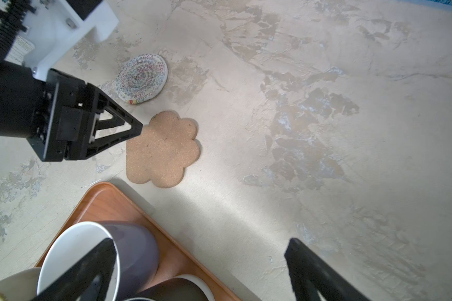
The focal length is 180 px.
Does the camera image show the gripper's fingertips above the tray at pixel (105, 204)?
No

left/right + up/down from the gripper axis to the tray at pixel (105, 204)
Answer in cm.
14.3 cm to the left, 10.3 cm down

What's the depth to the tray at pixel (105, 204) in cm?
27.0 cm

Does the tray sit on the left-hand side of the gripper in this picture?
Yes

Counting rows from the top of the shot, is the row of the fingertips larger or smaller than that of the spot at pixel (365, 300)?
Smaller

